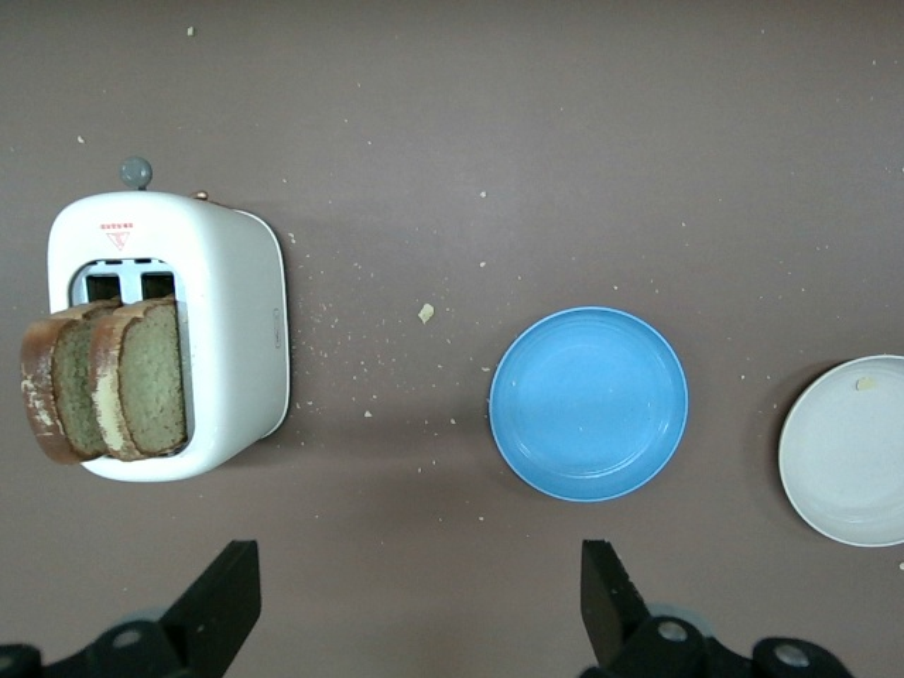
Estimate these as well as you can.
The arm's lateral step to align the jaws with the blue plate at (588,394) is 145 millimetres to the right.
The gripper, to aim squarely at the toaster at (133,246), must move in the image up.
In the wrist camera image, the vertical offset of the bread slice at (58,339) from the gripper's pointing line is 50 millimetres up.
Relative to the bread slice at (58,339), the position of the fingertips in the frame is lower.
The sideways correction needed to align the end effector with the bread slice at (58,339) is 243 millimetres to the left.
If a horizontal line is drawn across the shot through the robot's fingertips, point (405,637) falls below it.
